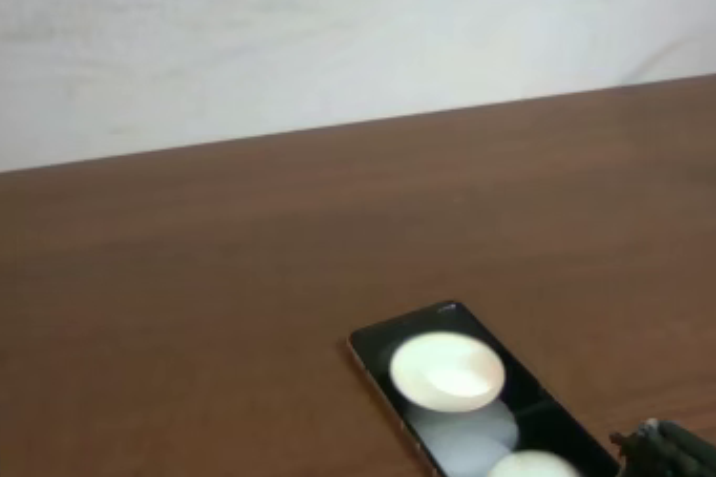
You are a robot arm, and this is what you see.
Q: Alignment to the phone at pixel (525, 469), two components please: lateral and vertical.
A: right: 8.7 cm, then down: 15.1 cm
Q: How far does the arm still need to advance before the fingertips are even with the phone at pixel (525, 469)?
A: around 13.9 cm
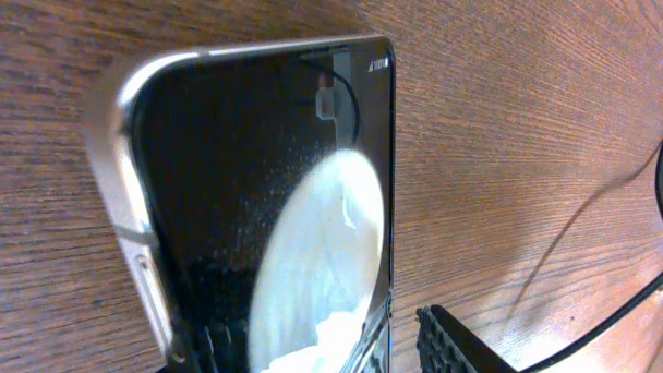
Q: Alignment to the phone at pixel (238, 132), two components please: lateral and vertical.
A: left: 2.0 cm, then up: 5.4 cm
